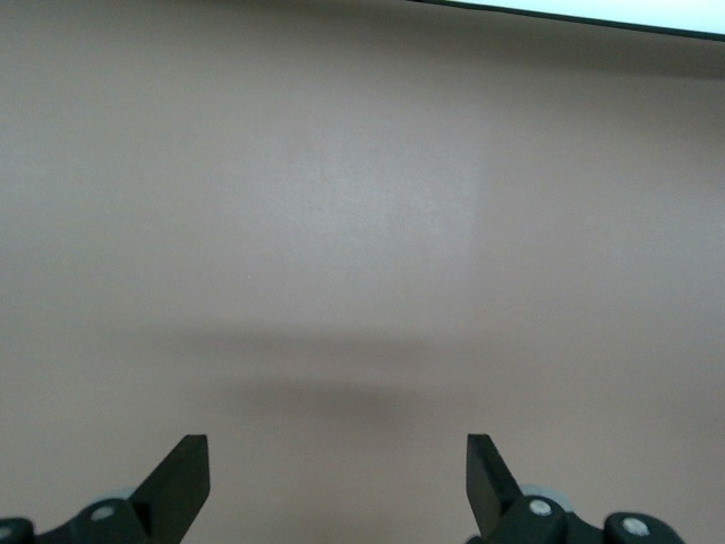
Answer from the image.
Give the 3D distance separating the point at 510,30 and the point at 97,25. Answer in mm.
502 mm

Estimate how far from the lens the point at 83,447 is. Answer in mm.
538 mm

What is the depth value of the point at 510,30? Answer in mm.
548 mm

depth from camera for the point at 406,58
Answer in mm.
542 mm

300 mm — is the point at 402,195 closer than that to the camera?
No

